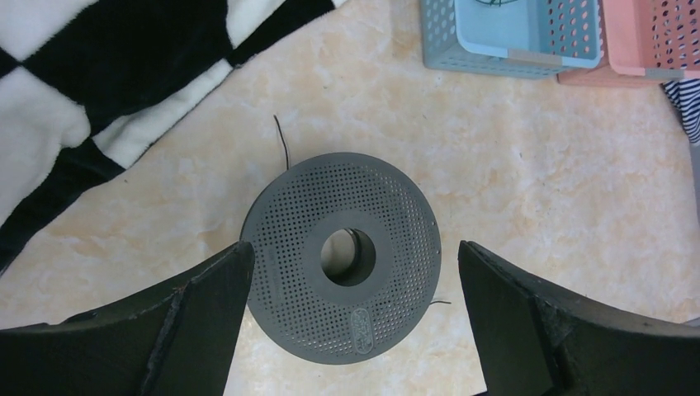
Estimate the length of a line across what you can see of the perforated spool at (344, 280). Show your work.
Physical size ≈ 19.7 cm
Edges: (331, 154), (353, 362)
Size in the image = √((353 - 331)² + (362 - 154)²) = 209 px
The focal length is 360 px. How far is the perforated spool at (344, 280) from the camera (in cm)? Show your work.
Distance from the camera = focal length · physical size / size in the image = 360 · 19.7 / 209 = 33.9 cm
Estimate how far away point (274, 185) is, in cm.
31.8
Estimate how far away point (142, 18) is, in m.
0.243
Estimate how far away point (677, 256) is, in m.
0.594
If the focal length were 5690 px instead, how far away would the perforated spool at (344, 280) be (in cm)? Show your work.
Distance from the camera = focal length · physical size / size in the image = 5690 · 19.7 / 209 = 536.3 cm
